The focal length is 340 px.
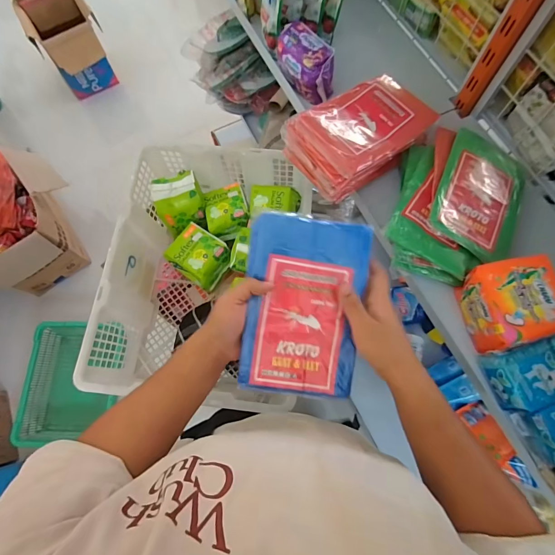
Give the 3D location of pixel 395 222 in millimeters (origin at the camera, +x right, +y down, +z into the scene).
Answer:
(174, -81, 494)

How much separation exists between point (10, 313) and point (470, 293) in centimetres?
181.4

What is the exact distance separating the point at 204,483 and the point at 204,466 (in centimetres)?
1.6

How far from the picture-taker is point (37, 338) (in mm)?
1292

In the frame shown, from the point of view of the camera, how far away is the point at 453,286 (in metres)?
0.516

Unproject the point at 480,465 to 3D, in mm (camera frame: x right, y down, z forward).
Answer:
(195, 181, 322)

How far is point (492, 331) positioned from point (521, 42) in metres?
0.448

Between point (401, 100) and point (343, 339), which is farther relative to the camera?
point (401, 100)

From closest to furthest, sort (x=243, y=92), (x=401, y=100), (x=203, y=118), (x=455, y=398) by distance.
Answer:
1. (x=401, y=100)
2. (x=455, y=398)
3. (x=243, y=92)
4. (x=203, y=118)

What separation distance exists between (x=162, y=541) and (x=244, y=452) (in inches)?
4.14

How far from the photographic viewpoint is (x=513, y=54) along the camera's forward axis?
20.99 inches

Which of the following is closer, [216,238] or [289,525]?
[289,525]

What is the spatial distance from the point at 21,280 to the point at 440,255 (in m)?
1.454

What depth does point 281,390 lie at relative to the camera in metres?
0.382

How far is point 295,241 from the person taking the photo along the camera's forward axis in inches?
15.37

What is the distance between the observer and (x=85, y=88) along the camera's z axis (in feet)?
5.710

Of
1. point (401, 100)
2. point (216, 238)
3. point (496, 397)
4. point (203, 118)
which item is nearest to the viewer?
point (496, 397)

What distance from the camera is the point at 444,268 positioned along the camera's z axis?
1.579 ft

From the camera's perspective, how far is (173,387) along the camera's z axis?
37.1cm

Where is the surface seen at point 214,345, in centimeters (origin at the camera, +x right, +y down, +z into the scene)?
(-7.2, 7.7, 38.0)

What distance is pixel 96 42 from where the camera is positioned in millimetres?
1608

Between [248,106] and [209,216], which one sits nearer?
[209,216]

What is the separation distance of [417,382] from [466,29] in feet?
2.081
